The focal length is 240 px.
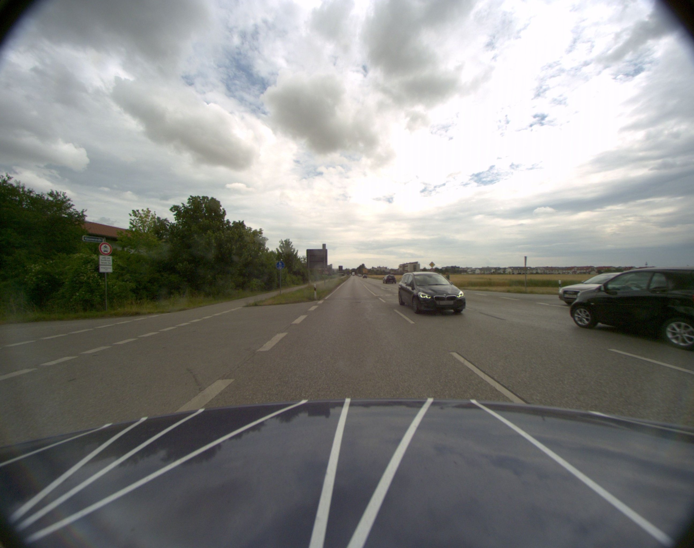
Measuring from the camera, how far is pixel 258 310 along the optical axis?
12128 millimetres

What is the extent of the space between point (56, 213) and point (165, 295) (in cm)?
713

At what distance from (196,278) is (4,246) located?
28.5 ft

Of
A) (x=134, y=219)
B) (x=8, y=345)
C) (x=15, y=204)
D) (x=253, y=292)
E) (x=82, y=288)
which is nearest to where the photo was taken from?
(x=8, y=345)

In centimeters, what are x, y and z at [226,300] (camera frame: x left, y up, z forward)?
(907, -175, 1814)

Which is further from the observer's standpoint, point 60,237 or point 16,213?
point 60,237

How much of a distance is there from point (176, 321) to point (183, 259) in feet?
33.6

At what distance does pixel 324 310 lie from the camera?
11.7 meters

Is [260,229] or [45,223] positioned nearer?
[45,223]

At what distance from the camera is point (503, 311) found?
1003 centimetres

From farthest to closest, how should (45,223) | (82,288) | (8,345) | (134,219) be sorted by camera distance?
(134,219) > (45,223) > (82,288) > (8,345)

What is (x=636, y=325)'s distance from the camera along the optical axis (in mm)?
5127

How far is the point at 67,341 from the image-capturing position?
23.1 ft

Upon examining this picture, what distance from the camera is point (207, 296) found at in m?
19.1

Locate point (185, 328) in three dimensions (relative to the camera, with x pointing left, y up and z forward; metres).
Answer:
(5.54, -1.76, 8.31)

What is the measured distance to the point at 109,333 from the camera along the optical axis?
7.91m

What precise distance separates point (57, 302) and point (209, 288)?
8.76 meters

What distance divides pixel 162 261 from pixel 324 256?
16.4 m

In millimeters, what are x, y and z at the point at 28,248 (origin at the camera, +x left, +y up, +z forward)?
(18845, 1631, 14375)

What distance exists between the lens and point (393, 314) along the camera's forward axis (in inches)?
397

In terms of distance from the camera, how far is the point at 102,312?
11.3 m

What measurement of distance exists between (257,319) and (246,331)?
2.15m

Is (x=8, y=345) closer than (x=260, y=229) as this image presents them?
Yes
